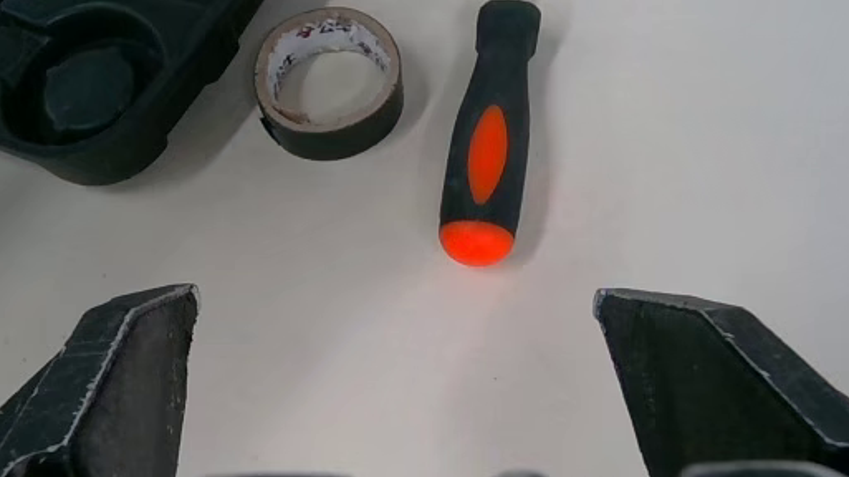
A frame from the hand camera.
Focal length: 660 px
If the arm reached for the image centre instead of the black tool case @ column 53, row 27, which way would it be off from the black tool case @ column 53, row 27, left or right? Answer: right
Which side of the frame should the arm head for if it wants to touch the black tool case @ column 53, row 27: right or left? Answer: left
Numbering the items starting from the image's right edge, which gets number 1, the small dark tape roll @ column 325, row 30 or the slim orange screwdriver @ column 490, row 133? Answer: the slim orange screwdriver
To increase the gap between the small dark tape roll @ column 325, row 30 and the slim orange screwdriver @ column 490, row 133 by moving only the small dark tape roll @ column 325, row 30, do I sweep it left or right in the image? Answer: left
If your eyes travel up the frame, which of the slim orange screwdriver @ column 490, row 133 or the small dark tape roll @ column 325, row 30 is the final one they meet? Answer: the small dark tape roll
